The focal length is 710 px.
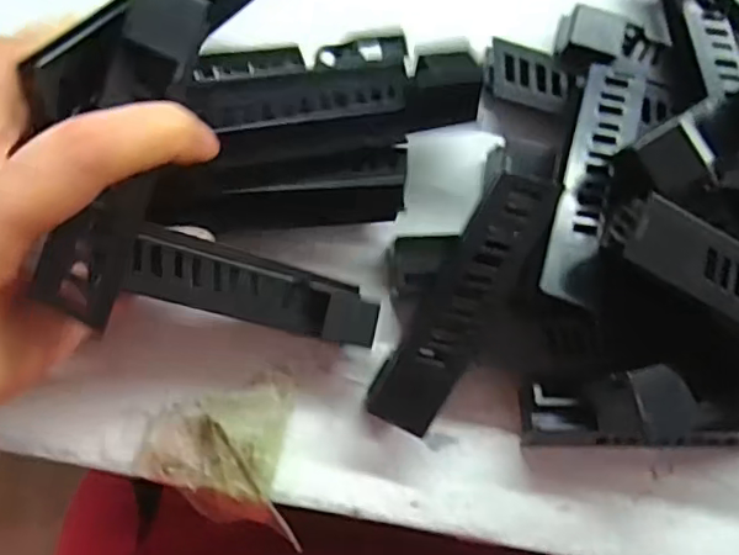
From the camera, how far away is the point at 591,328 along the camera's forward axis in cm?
25.5

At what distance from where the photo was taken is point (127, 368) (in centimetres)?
25.4

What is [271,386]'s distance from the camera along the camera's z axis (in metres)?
0.25

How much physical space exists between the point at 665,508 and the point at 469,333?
0.11 metres

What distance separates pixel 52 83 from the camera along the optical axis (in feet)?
0.65

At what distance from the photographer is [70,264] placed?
0.20m

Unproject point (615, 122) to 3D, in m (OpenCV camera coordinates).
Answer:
(0.088, -0.056, 0.257)

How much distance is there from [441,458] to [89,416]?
0.13 metres

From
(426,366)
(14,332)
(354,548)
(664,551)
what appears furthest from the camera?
(354,548)

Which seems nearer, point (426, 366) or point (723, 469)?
point (426, 366)

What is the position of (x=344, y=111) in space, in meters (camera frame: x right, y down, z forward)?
(-0.008, -0.055, 0.236)

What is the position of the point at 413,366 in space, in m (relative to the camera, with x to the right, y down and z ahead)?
(0.015, 0.030, 0.244)

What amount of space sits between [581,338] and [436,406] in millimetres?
60

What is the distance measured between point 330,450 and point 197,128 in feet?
0.41

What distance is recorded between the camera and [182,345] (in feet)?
0.84

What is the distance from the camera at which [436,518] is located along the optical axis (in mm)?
260

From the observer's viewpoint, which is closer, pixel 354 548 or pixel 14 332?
pixel 14 332

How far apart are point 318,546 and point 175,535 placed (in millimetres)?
80

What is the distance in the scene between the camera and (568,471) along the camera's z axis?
269 mm

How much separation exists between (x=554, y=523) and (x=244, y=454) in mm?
117

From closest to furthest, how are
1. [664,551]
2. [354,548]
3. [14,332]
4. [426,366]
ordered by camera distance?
1. [14,332]
2. [426,366]
3. [664,551]
4. [354,548]

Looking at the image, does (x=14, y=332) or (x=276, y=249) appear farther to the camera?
(x=276, y=249)

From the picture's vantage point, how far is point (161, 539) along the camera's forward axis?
383 mm
